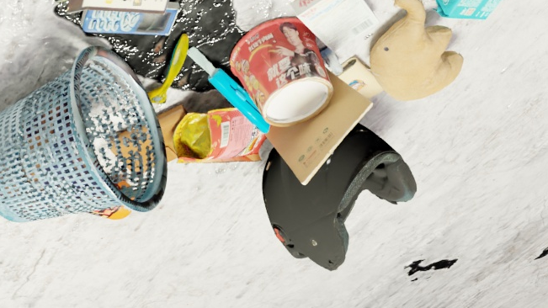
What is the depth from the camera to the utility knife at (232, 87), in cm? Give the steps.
Edge pixels: (189, 48), (269, 128)
Actual span across the view ≈ 16.8 cm
Span in the image = √((269 − 189)² + (128 − 48)²) = 113 px
Focal length ≈ 770 px
Depth = focal length × actual span ÷ span in the image = 770 × 16.8 ÷ 113 = 114.5 cm
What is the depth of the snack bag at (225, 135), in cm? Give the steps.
Edge pixels: (172, 138), (265, 135)
Actual span across the view ≈ 14.9 cm
Span in the image = √((265 − 172)² + (138 − 135)²) = 93 px
Depth = focal length × actual span ÷ span in the image = 770 × 14.9 ÷ 93 = 123.4 cm
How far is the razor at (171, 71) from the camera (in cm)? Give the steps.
Edge pixels: (188, 37), (151, 102)
Actual span across the view ≈ 10.7 cm
Span in the image = √((188 − 151)² + (102 − 37)²) = 75 px
Depth = focal length × actual span ÷ span in the image = 770 × 10.7 ÷ 75 = 109.9 cm
